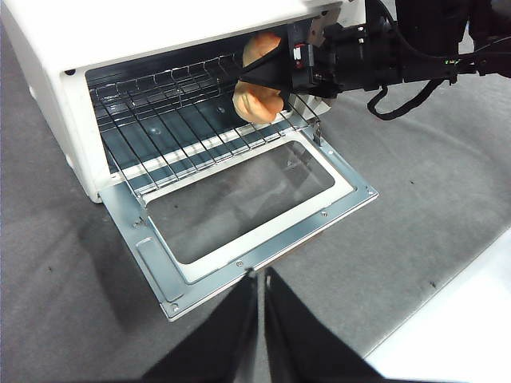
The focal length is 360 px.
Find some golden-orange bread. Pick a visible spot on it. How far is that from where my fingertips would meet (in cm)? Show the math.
Where the fingertips would meet: pixel (264, 278), depth ≈ 12.3 cm
Golden-orange bread: pixel (258, 104), depth ≈ 42.5 cm
Ahead = object depth - fingertip depth = 42.5 - 12.3 = 30.2 cm
Right of the fingertips ≈ -0.5 cm
Down from the fingertips ≈ -13.3 cm
Distance = √(ahead² + right² + down²) = √(30.2² + (-0.5)² + (-13.3)²) = 33.0 cm
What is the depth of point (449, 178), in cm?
55.7
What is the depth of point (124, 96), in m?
0.490
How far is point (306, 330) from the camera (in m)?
0.080
